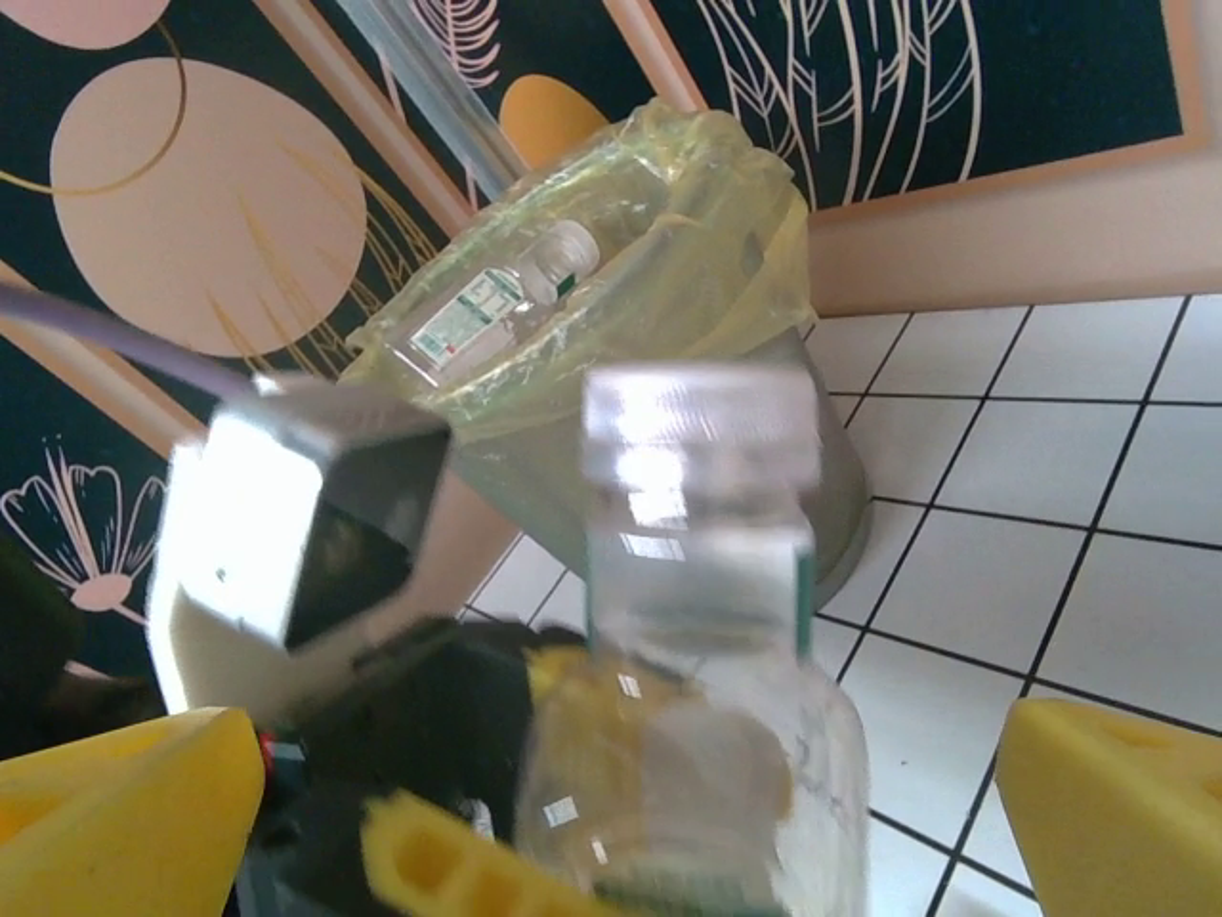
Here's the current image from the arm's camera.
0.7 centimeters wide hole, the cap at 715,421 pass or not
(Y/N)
N
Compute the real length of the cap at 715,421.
I'd put the cap at 715,421 at 3.7 centimeters.
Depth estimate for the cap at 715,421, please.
11.7 centimeters from the camera.
